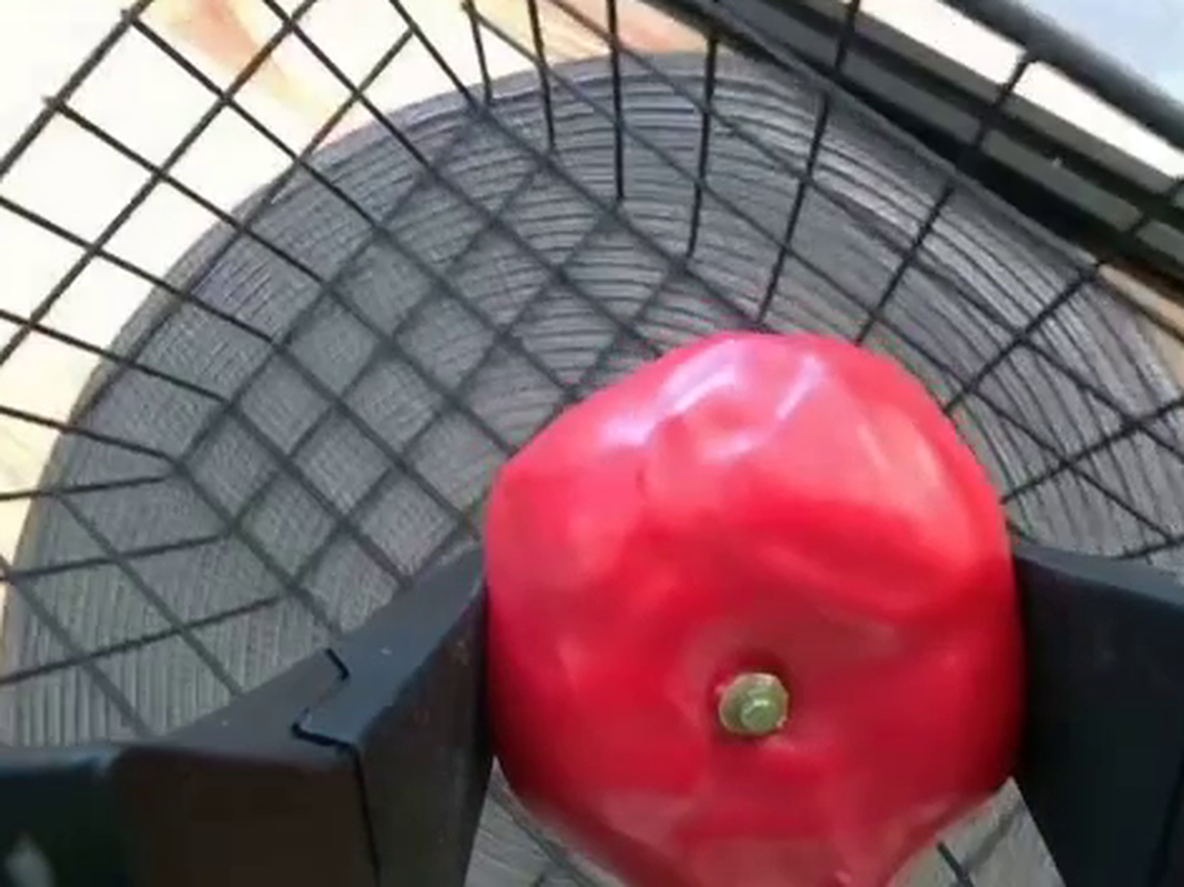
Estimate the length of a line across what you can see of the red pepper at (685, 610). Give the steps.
True size: about 5.5 cm
Endpoints: (491, 610), (1014, 610)
Size in the image = 1014 - 491 = 523 px
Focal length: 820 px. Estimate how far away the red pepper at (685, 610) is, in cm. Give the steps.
Distance = focal length * true size / size in the image = 820 * 5.5 / 523 = 8.6 cm
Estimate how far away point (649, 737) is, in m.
0.080
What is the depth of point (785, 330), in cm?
24.5
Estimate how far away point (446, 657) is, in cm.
7.6
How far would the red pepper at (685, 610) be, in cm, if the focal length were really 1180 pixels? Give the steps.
Distance = focal length * true size / size in the image = 1180 * 5.5 / 523 = 12.4 cm
